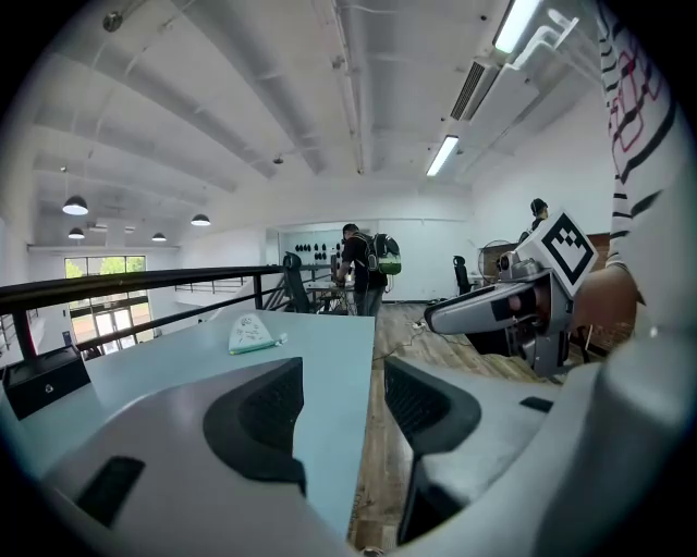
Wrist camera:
[request] Which is nearest the camera out of point x=292, y=165 and point x=376, y=150?
[reply] point x=376, y=150
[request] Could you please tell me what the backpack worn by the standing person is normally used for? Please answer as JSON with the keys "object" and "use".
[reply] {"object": "backpack", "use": "carrying belongings or equipment on the back"}
[request] depth of point x=464, y=226
In metres, please. No need to be exact. Leave out the unit.
[reply] 3.8
[request] How far would I have to move to get from point x=464, y=226 to the spot located at x=253, y=333 in a straight line in metres? No need to be exact. Leave out the unit.
[reply] 5.0
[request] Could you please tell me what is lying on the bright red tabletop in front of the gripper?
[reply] The tabletop is actually pale blue-green rather than red, and a small whitish item with teal edging is lying on it.
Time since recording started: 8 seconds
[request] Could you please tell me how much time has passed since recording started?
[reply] It has been 8 seconds since recording started.
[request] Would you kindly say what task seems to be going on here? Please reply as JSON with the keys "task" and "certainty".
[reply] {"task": "a gripper with open jaws is held over a table, perhaps to pick up the small whitish item on it", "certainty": "moderate"}
[request] Which of the spot located at x=253, y=333 and point x=479, y=172 is at the greater distance from the camera?
[reply] point x=479, y=172
